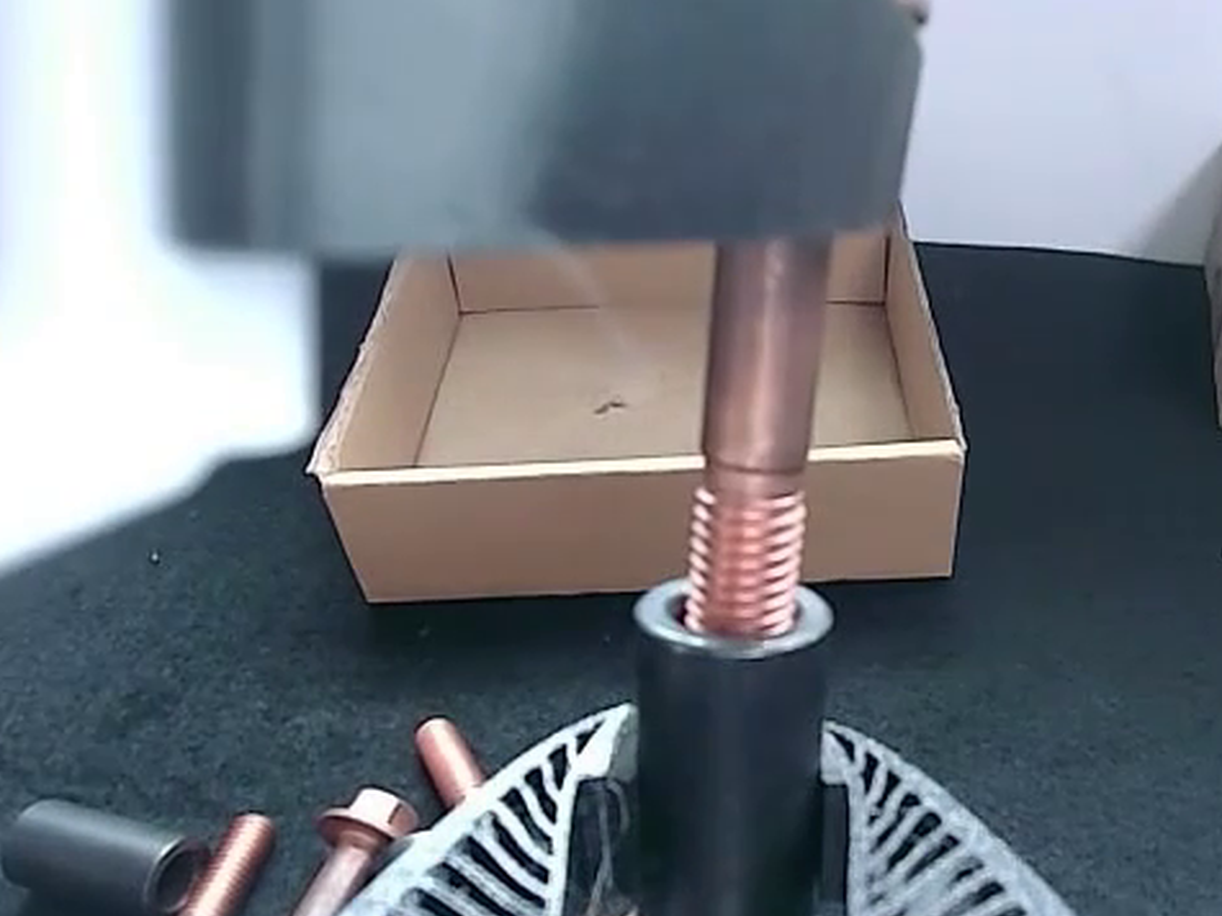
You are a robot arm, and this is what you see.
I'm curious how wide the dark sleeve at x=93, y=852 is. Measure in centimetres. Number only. 2.0
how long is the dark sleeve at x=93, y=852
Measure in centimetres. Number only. 3.8
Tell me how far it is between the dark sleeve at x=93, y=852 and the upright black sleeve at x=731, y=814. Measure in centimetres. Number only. 17.8
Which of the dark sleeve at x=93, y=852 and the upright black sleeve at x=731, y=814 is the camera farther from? dark sleeve
